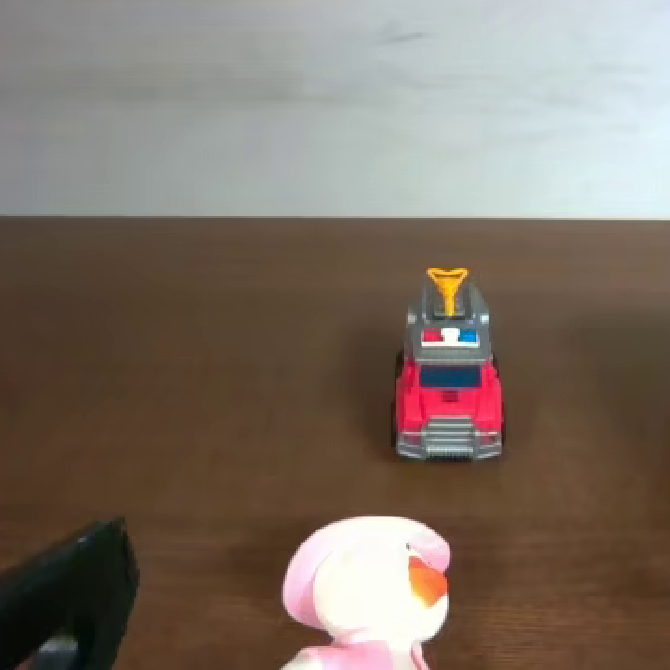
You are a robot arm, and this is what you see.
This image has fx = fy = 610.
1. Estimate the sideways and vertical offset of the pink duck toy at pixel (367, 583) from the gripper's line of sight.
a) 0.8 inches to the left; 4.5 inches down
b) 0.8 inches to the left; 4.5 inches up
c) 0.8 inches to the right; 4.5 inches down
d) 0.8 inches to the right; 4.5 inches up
a
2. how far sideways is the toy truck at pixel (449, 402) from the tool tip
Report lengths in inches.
0.5 inches to the right
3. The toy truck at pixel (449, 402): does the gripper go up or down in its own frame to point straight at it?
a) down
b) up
a
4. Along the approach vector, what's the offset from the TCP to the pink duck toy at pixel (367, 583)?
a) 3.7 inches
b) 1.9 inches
a
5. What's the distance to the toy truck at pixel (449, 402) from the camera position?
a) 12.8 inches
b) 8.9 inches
a
